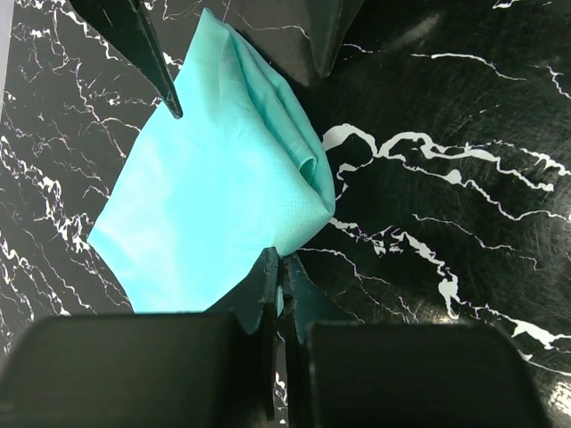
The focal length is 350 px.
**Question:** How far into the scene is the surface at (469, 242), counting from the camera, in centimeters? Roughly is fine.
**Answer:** 17 centimeters.

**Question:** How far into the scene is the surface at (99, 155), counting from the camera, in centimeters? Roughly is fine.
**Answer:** 36 centimeters.

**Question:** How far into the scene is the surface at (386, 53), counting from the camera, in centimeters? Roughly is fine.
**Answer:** 19 centimeters.

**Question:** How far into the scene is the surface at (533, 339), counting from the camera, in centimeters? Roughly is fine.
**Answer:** 16 centimeters.

